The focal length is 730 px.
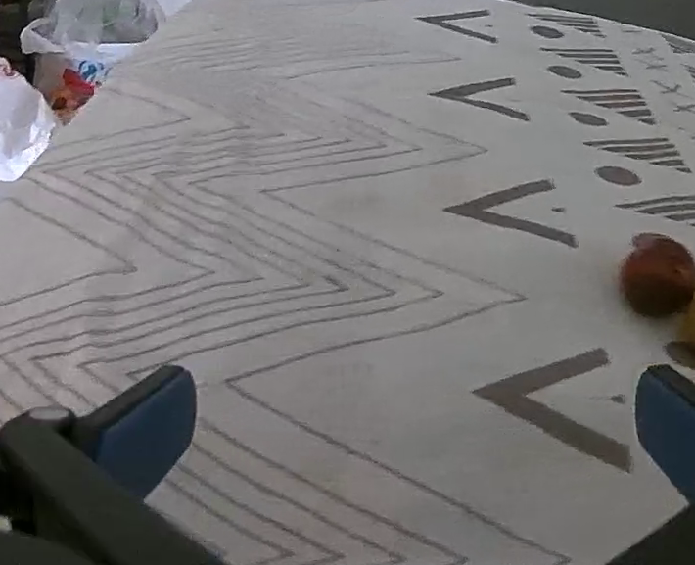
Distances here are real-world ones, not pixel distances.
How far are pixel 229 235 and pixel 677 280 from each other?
14.3 centimetres

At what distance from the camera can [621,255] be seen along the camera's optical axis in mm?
241

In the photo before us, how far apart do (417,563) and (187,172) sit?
0.155 meters

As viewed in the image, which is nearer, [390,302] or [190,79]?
[390,302]

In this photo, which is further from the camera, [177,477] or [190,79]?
[190,79]

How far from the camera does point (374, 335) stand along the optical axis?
7.99 inches

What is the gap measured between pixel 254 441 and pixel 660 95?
0.949ft

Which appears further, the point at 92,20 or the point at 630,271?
the point at 92,20

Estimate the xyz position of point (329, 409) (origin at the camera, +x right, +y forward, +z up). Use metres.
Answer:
(-0.005, 0.183, -0.032)

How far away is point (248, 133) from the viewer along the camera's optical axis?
27.4 centimetres

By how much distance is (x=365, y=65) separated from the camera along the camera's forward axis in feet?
1.078

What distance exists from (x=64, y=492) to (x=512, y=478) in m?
0.122

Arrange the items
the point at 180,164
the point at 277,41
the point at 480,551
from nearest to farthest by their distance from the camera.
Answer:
the point at 480,551
the point at 180,164
the point at 277,41

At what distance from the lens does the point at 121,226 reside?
0.224m

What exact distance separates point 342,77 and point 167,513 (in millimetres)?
218

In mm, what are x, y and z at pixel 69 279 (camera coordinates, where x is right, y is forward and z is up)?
(-82, 204, -1)

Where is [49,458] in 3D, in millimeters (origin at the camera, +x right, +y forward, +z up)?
(-38, 86, -23)

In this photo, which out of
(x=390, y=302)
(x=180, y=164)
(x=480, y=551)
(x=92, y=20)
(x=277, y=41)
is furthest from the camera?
(x=92, y=20)

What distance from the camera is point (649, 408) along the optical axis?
12.6 centimetres

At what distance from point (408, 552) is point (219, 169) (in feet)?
0.495

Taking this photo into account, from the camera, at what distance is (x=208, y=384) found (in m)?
0.184

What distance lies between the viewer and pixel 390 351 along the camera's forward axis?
0.199m

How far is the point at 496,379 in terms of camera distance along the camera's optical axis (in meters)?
0.195
